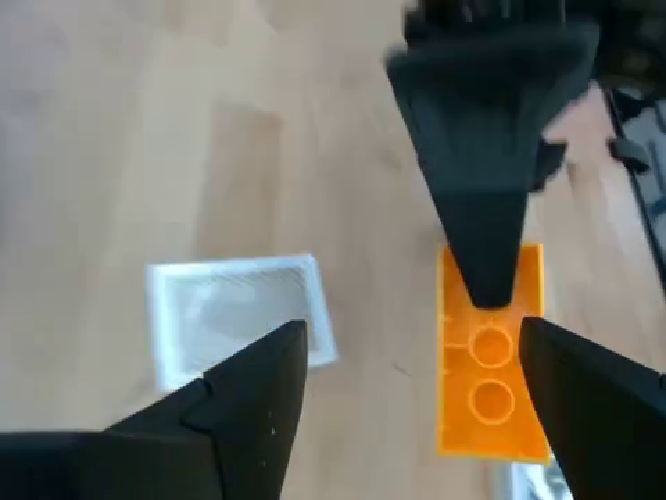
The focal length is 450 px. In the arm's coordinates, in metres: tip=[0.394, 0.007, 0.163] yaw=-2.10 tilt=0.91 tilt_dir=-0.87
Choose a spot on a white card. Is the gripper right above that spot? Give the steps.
White card: at (240, 318)
Where the gripper would land: (269, 422)
Offset right in the image ~ -0.025 m
Offset up in the image ~ 0.048 m
Image right, in the arm's axes = (cos(yaw), sin(yaw)) = (cos(-2.10), sin(-2.10)) = (-0.505, -0.863)
Image up, in the arm's axes = (-sin(yaw), cos(yaw)) = (0.863, -0.505)
Move = offset right * image right + offset up * image up = -0.025 * (-0.505, -0.863) + 0.048 * (0.863, -0.505) = (0.054, -0.003) m
New position = tip + move = (0.394, 0.007) + (0.054, -0.003) = (0.448, 0.004) m
Distance to move = sqrt(0.054**2 + (-0.003)**2) = 0.054 m
Lined up (within 0.02 m)? 0.054 >= 0.02, so no
